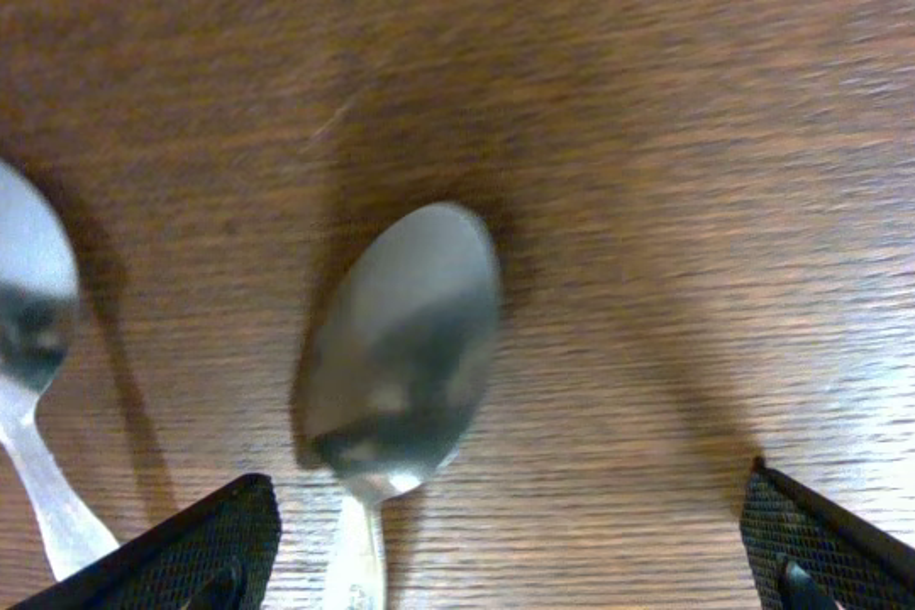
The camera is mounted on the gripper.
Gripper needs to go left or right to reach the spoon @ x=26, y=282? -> Left.
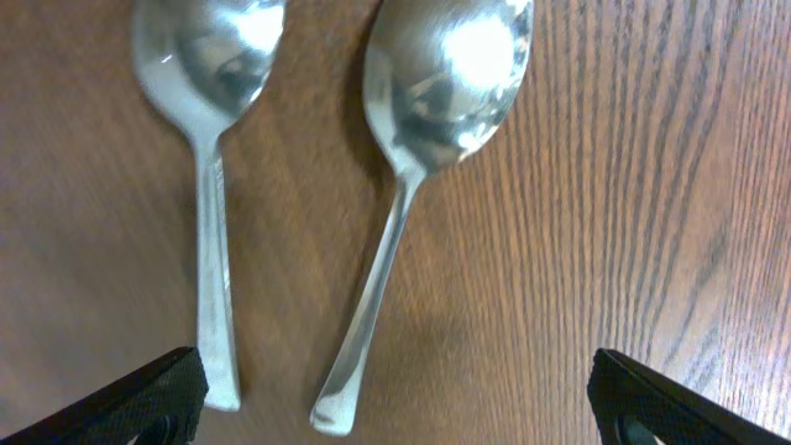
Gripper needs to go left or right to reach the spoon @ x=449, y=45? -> Right.
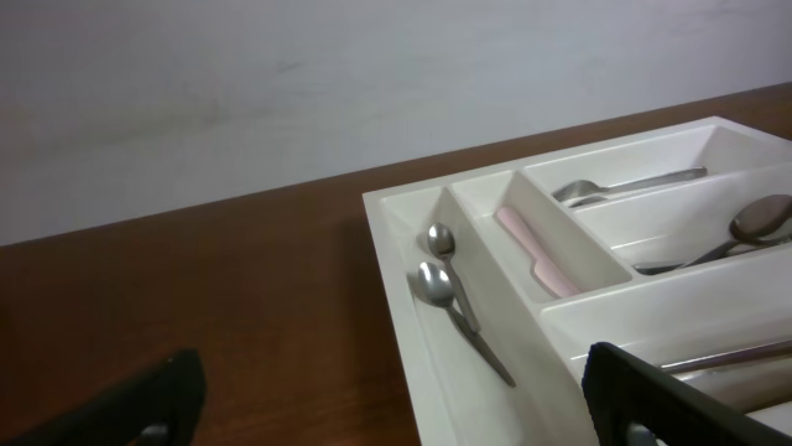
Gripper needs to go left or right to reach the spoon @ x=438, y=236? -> Right.
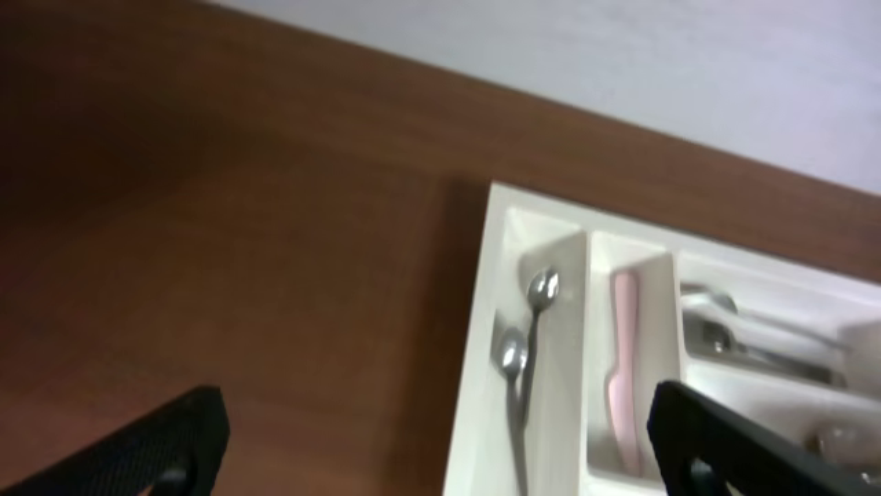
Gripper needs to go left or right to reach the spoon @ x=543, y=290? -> Right.
